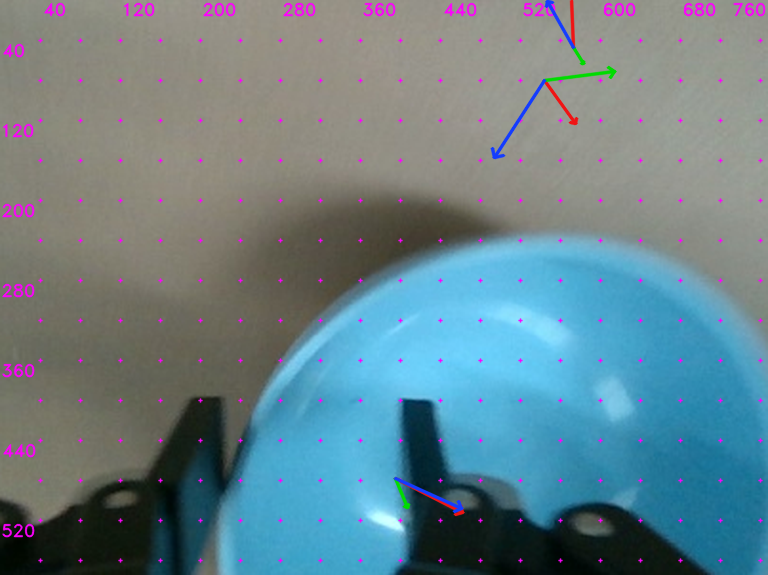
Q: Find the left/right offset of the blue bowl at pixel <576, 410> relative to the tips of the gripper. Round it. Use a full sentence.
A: Measured sideways from the fingers, the position of the blue bowl at pixel <576, 410> is 3in to the right.
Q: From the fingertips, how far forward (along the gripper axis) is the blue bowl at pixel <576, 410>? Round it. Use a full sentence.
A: Measured along the approach axis, the fingertips are short of the blue bowl at pixel <576, 410> by 1in.
